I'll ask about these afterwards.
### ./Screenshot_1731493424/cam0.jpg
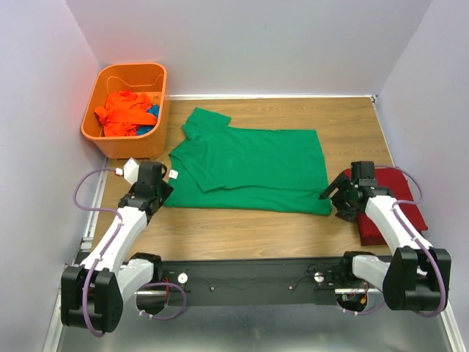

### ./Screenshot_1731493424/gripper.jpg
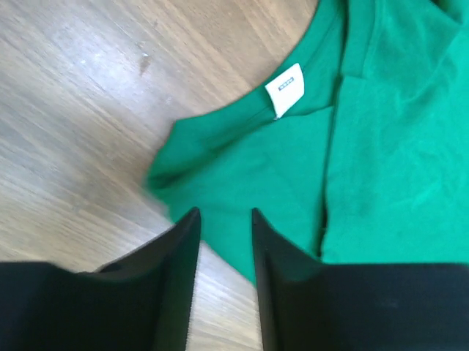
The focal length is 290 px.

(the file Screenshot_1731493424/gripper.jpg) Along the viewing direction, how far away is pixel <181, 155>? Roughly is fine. 20 cm
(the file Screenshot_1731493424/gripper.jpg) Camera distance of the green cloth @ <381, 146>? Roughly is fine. 27 cm
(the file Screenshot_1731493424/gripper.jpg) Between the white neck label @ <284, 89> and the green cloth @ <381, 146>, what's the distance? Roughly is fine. 12 cm
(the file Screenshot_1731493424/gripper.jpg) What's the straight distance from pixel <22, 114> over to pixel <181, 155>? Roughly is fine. 9 cm
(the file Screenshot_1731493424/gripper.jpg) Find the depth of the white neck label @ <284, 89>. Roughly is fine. 21 cm
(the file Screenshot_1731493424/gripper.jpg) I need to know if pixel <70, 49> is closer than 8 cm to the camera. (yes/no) no
